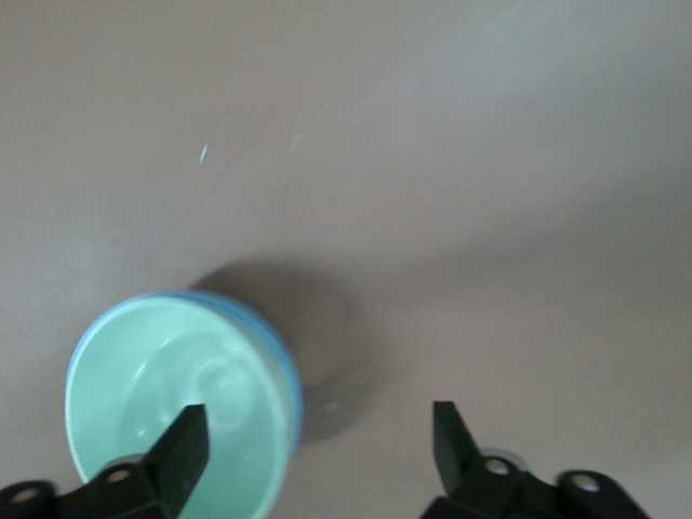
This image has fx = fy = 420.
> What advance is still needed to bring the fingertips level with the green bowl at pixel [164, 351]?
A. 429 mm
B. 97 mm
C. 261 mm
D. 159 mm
B. 97 mm
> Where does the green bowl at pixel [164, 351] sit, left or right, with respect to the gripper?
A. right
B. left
B. left
